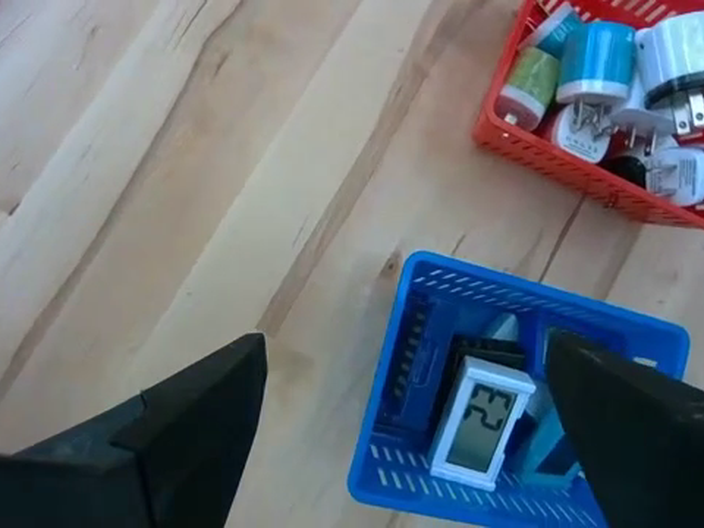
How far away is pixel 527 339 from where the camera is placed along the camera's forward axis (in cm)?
24.6

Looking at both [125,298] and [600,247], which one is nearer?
[125,298]

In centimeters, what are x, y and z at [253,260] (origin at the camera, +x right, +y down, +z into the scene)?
(-5.3, -0.2, 25.9)

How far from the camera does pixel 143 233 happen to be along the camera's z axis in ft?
0.824

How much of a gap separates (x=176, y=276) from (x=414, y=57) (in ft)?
0.600

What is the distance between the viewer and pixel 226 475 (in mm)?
84

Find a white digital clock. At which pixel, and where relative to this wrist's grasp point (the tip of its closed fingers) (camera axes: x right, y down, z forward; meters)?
(483, 426), offset (0.052, 0.061, 0.126)

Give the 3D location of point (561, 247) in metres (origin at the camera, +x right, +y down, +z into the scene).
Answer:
(0.128, -0.010, 0.286)

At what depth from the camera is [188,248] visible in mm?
254

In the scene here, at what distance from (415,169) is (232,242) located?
111 millimetres

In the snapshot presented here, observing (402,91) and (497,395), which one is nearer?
(497,395)

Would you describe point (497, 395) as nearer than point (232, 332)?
Yes

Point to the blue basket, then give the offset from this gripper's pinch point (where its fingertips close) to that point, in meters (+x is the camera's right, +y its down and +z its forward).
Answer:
[409, 352], offset (0.014, 0.021, 0.112)

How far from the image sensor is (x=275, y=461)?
256 mm

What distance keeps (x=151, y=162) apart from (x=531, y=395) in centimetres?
23.8

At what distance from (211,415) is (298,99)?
0.222m

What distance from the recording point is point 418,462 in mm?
245

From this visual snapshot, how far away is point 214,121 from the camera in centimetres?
25.9

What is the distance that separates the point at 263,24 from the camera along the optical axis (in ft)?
0.869
